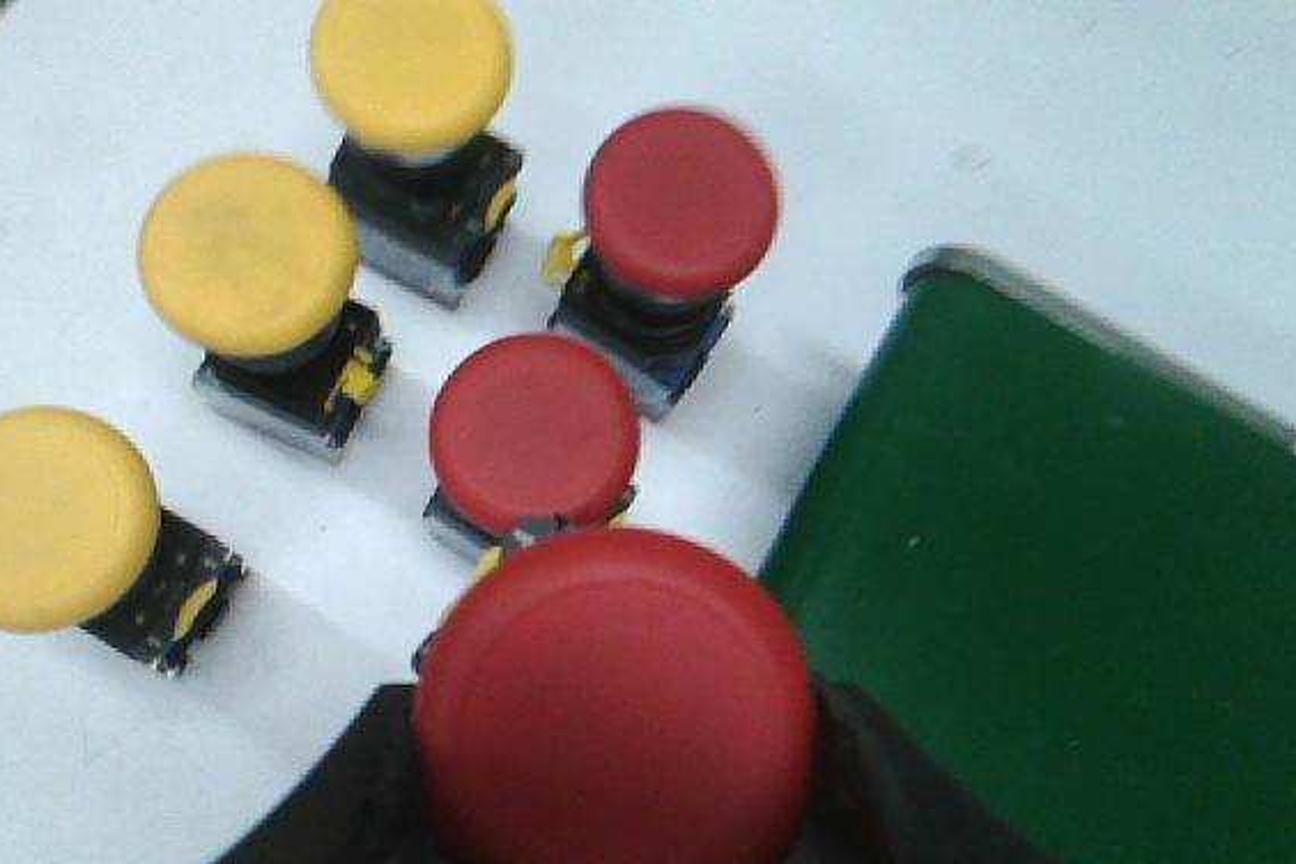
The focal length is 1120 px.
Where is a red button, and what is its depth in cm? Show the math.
Pixel: (616, 731)
Endpoints: (426, 777), (814, 699)
Apparent span = sqrt((814 - 426)**2 + (777 - 699)**2) = 396 px
Actual span ~ 3.9 cm
Depth = focal length * actual span / apparent span = 1120 * 3.9 / 396 = 11.0 cm
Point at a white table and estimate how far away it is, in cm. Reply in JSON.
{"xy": [56, 761], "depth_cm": 25.3}
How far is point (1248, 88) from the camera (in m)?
0.326
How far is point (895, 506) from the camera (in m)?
0.212
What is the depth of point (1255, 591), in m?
0.215
